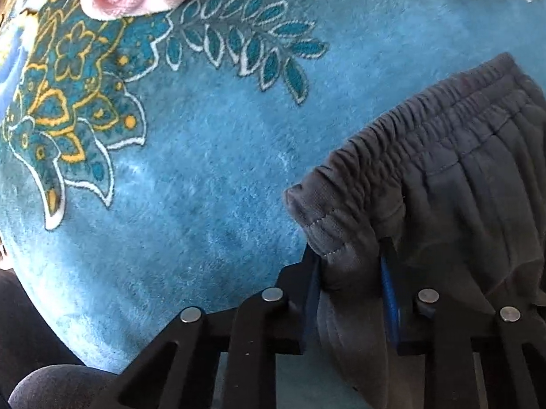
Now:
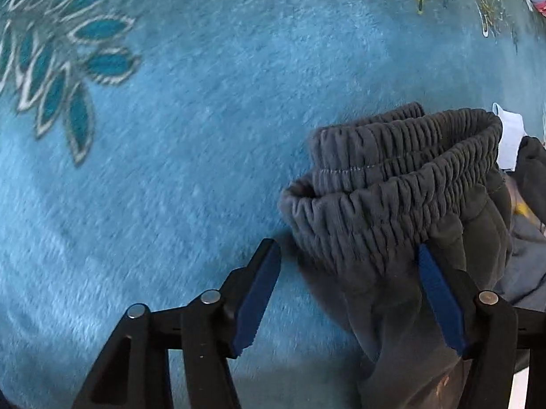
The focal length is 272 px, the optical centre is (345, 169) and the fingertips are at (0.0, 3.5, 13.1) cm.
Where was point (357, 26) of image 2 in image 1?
[441, 14]
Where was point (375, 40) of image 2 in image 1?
[455, 21]
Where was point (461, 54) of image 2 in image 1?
[517, 21]
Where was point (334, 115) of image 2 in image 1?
[447, 70]
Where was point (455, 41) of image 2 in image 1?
[508, 12]
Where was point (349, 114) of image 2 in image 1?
[455, 69]
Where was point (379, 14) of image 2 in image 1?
[451, 4]
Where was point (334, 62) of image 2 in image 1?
[436, 38]
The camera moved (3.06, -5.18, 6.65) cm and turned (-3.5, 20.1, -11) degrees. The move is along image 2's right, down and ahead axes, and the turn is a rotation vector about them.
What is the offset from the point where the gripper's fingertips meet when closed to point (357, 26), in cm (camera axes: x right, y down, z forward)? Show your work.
Match in image 1: (441, 14)
Lens distortion: too large to triangulate
Estimated depth ≈ 14.8 cm
Right of the camera ≈ 0.7 cm
Down from the camera ≈ -8.7 cm
From the fingertips = (right, down, depth) − fingertips = (0.7, -8.7, 14.8) − (0.0, 3.5, 13.1) = (0.7, -12.2, 1.7) cm
If I closed now, would that point be between the fingertips? no
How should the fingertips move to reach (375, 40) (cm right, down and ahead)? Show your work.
Match in image 1: (455, 21)
Lens distortion: too large to triangulate
Estimated depth ≈ 15.8 cm
Right of the camera ≈ 1.9 cm
Down from the camera ≈ -8.2 cm
From the fingertips = (right, down, depth) − fingertips = (1.9, -8.2, 15.8) − (0.0, 3.5, 13.1) = (1.9, -11.7, 2.7) cm
If I closed now, would that point be between the fingertips? no
